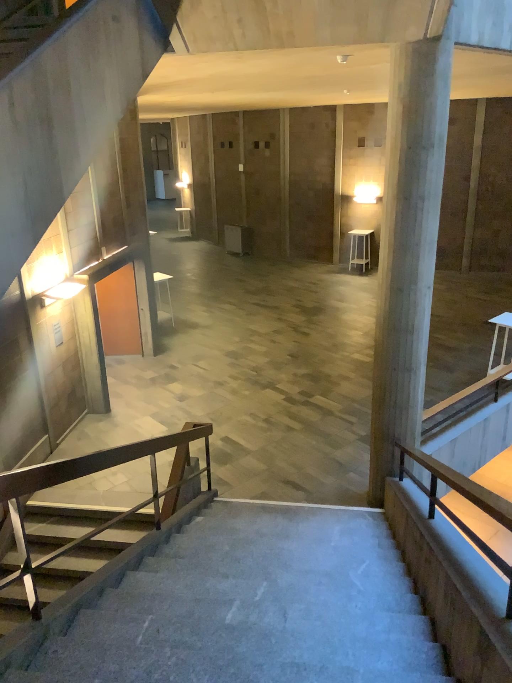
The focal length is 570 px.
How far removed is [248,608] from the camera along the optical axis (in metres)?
3.22

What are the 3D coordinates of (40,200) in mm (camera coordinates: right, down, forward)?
(-1133, -706, 2980)

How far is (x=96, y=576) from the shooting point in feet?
11.2

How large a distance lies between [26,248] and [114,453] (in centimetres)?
128

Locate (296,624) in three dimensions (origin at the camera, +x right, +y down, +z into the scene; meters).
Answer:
(0.22, 1.57, 3.05)

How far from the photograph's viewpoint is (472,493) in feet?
8.98

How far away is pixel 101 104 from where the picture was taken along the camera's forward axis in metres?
3.85

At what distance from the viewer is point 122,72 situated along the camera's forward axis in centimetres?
425

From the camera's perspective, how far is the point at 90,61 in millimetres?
3602

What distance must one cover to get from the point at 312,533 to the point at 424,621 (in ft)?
5.75

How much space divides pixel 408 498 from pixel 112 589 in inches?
86.3

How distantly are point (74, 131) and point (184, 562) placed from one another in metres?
2.94

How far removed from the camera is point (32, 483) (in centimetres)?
260

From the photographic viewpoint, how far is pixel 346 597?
11.3ft

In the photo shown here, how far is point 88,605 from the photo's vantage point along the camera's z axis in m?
3.19

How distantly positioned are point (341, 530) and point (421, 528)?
1340 millimetres

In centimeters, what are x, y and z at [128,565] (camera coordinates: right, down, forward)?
(-86, 156, 381)
